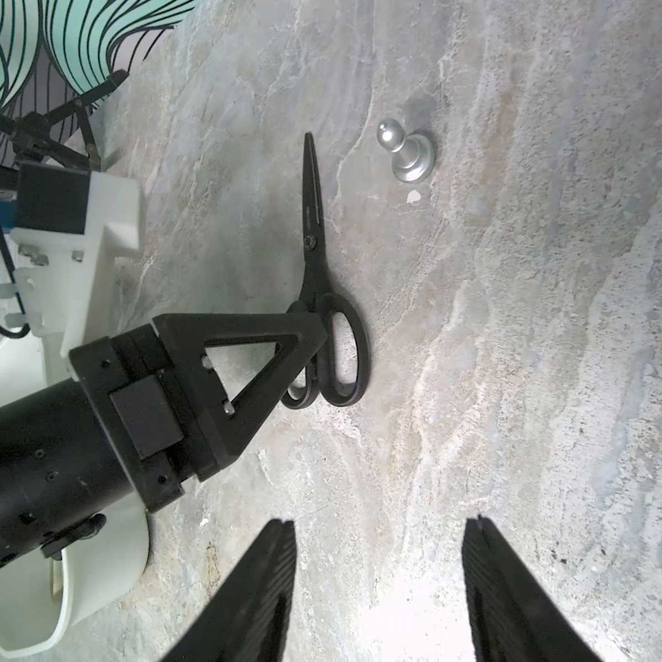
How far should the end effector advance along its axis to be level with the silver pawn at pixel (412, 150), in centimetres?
15.7 centimetres
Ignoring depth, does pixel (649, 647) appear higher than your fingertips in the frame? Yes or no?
No
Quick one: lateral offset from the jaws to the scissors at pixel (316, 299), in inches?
1.4 inches left
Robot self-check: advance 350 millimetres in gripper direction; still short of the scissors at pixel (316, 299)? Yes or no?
No
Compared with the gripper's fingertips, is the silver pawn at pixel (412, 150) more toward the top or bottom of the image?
Top
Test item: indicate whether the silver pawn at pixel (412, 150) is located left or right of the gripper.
Right
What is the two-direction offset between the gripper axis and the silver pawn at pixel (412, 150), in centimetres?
2.0 centimetres right, 7.8 centimetres up
